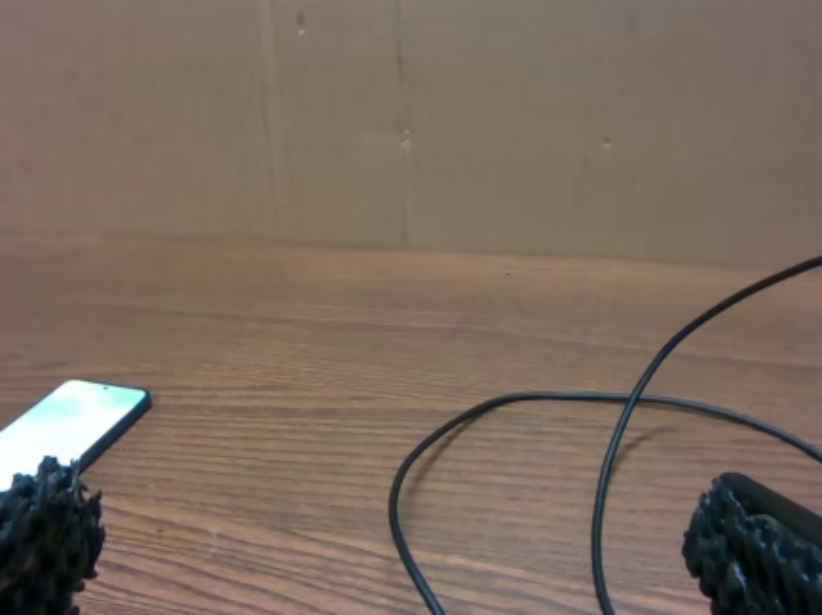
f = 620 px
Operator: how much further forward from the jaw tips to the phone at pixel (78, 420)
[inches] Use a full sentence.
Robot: The phone at pixel (78, 420) lies ahead of the gripper tips, along the gripper axis, by 10.0 inches.
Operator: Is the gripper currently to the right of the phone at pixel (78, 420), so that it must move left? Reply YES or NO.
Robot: YES
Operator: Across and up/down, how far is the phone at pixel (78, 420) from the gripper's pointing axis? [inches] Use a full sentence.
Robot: To line the gripper up with the phone at pixel (78, 420) in its own frame, it should move 8.7 inches to the left and 7.2 inches down.
